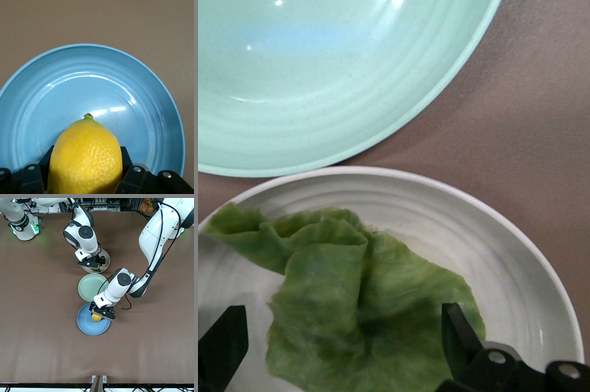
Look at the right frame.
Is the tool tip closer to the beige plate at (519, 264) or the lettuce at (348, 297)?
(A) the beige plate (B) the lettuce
(B) the lettuce
